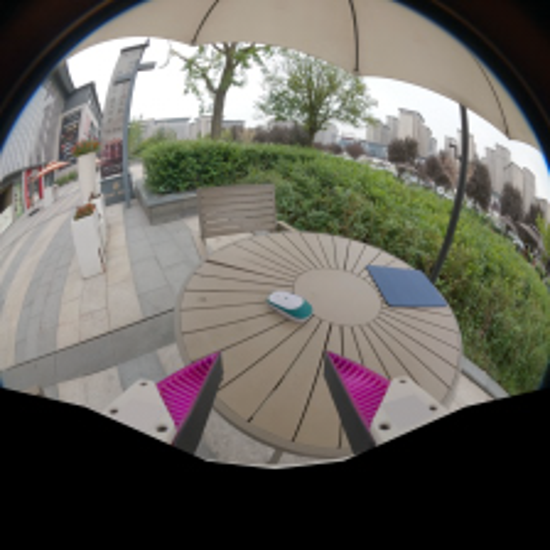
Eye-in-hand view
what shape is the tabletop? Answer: round
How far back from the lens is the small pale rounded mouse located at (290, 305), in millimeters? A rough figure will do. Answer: 451 mm.
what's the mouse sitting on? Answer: The mouse is on the slatted outdoor table.
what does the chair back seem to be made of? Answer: wood or wood-look slats
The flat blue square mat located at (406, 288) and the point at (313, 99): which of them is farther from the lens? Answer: The point at (313, 99) lies farther out.
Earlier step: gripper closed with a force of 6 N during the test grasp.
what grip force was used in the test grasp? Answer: 6 N
